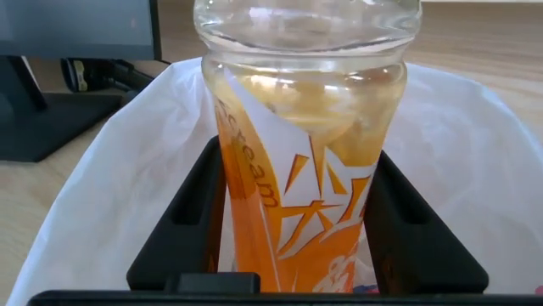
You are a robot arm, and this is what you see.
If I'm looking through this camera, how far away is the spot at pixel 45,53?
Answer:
0.315 m
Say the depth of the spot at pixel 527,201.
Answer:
0.131 m
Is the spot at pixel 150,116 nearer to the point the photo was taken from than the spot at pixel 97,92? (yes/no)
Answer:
yes
